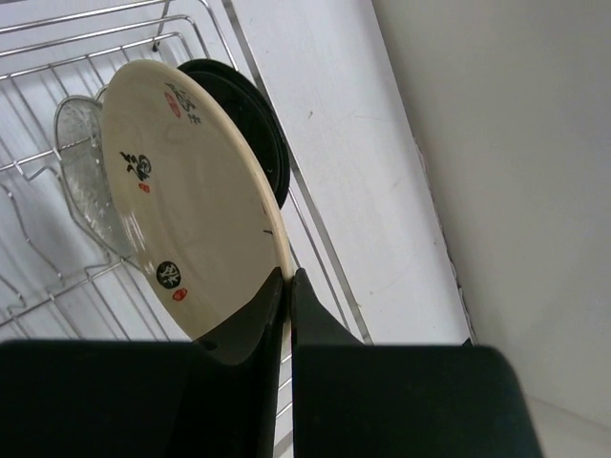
Is the spot at pixel (546, 32) or is the spot at pixel (555, 386) the farther one from the camera? Answer: It's the spot at pixel (555, 386).
For this image, determine the depth of the spot at pixel (546, 347). Answer: Roughly 0.599 meters from the viewpoint.
From where this photo was taken, how far away is the spot at pixel (485, 137)? Answer: 0.504 meters.
Is the distance from the camera to the spot at pixel (349, 219) smaller than the distance from the camera to the spot at pixel (51, 73)? Answer: no
What's the distance to the spot at pixel (434, 115) from the camera position? Answer: 0.546 meters from the camera.
